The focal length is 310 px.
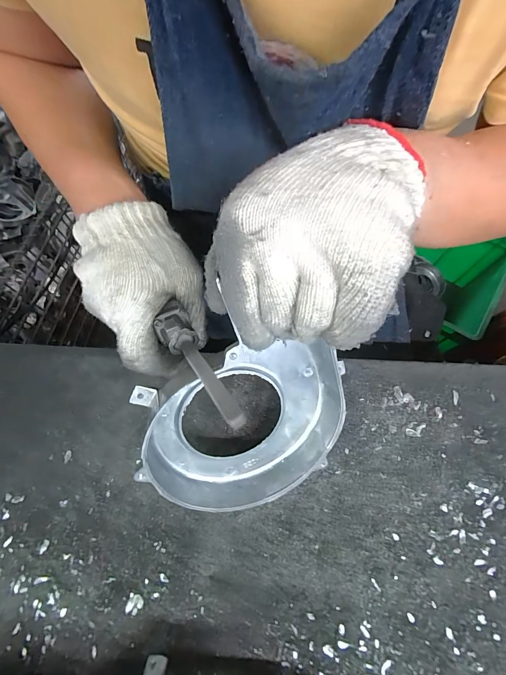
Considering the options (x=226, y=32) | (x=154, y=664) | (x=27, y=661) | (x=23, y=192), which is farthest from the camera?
(x=23, y=192)

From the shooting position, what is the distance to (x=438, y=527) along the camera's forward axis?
26.3 centimetres

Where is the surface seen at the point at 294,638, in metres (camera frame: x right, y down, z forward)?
(0.032, 0.232, 0.240)

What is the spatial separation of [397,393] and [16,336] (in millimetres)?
861

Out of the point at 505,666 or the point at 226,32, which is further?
the point at 505,666

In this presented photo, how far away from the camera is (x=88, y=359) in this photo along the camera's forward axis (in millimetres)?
333

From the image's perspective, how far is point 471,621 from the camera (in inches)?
9.41

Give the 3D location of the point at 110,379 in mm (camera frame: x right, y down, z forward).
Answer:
(-150, 44, 326)

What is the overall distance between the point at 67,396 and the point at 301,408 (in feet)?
0.78

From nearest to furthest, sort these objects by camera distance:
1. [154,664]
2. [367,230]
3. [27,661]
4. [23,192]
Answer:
[367,230], [154,664], [27,661], [23,192]

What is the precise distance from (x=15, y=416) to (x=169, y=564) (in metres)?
0.21

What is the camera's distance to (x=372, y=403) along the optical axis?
1.000 ft

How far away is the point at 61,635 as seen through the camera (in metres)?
0.24

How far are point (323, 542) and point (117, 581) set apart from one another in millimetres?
174

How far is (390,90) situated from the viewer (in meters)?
0.17

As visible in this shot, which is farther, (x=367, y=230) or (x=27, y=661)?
(x=27, y=661)

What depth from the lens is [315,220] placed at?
136 millimetres

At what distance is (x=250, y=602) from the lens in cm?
24.8

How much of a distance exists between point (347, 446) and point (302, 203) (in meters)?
0.23

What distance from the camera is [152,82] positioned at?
196mm

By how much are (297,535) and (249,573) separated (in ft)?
0.16

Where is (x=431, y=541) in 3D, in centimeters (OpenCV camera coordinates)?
(15.0, 17.0, 26.0)

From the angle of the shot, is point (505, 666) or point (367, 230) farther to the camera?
point (505, 666)
